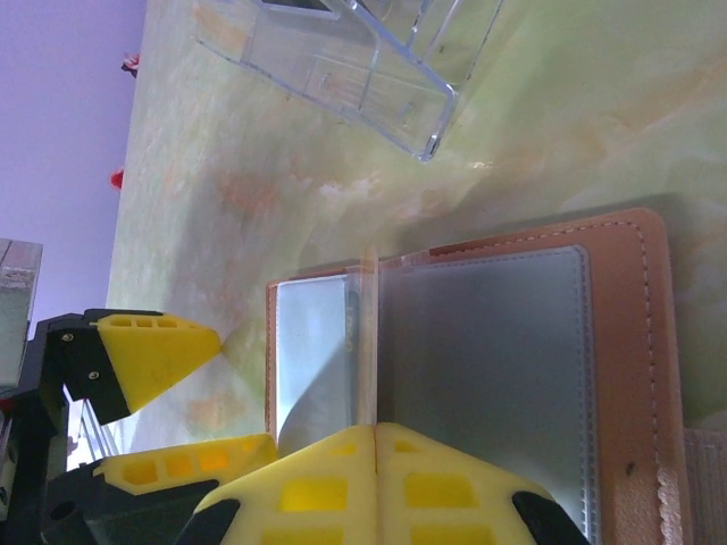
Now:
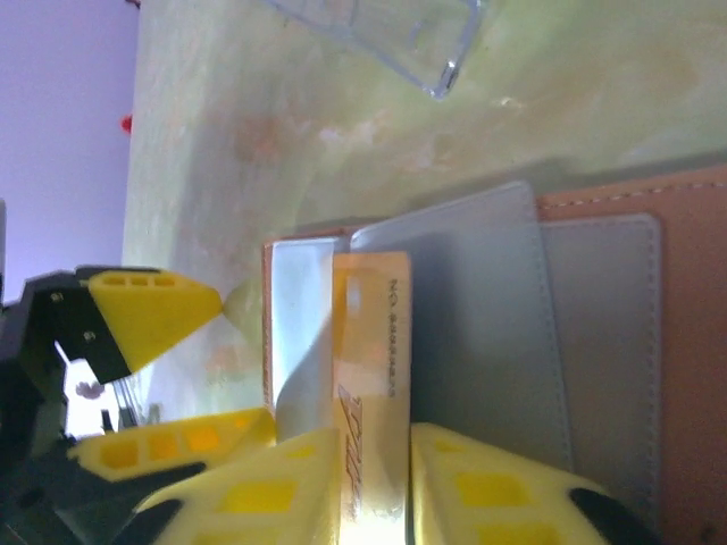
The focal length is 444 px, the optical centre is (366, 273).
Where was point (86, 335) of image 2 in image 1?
[91, 375]
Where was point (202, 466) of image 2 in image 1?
[216, 482]
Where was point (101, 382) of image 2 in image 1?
[99, 424]
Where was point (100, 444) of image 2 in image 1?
[123, 463]
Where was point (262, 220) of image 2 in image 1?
[264, 264]
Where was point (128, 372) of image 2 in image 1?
[128, 413]
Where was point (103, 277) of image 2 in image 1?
[111, 319]
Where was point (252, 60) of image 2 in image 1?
[255, 126]
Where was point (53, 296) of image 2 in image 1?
[65, 338]
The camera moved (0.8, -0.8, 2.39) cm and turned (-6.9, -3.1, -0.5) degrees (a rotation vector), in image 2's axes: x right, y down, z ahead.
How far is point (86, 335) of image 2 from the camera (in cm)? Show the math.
Match in image 1: (91, 375)
Lens distortion: small
With the camera's turn undone = (91, 375) rotated by (6.9, 3.1, 0.5) degrees = (127, 316)
Shift in x = 127 - 86 = 41 px
Pixels from centre = 127 - 366 = -239 px
Depth = (focal length * move right - pixels from centre * move ahead) / shift = (444 * 0.8 - (-239) * 2.39) / 41 = (355.2 - (-571.21)) / 41 = 926.41 / 41 = 22.6 cm
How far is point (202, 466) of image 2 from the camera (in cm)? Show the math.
Match in image 1: (216, 482)
Lens distortion: small
With the camera's turn undone = (216, 482) rotated by (6.9, 3.1, 0.5) degrees = (247, 416)
Shift in y = 416 - 466 = -50 px
Pixels from centre = 416 - 273 = 143 px
Depth = (focal length * move down - pixels from centre * move ahead) / shift = (444 * (-0.8) - 143 * 2.39) / (-50) = (-355.2 - 341.77) / (-50) = -696.97 / (-50) = 13.9 cm
